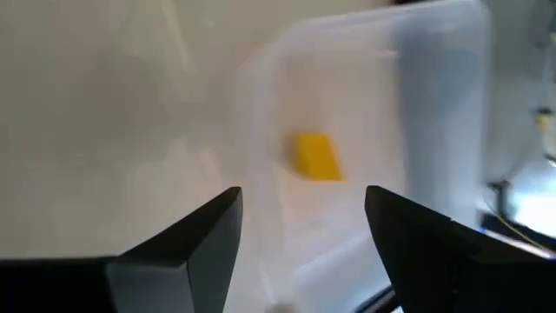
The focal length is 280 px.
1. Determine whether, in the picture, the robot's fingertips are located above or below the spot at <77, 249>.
above
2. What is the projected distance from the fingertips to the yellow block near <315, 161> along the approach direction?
about 4.5 in
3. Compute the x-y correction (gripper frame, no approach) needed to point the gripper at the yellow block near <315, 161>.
right: 0.8 in, down: 1.1 in
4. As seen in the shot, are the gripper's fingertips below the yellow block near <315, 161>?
yes
